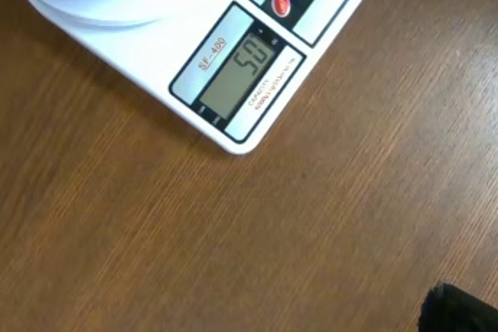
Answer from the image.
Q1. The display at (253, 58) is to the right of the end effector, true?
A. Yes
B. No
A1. A

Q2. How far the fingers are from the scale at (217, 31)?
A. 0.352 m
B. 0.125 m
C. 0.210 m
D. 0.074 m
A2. C

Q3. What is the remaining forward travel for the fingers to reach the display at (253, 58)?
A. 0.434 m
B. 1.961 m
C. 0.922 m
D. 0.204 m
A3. D

